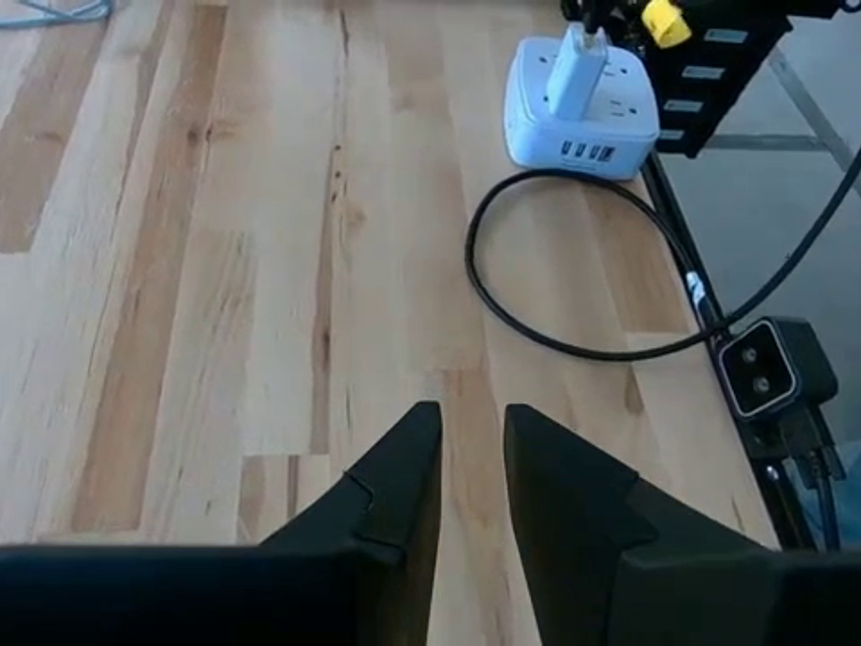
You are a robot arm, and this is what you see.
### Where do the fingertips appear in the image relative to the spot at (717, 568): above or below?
above

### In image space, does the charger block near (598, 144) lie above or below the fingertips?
above

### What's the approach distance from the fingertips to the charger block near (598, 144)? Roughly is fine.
321 millimeters

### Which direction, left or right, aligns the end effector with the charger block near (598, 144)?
right

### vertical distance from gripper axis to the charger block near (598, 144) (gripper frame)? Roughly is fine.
38 millimeters up

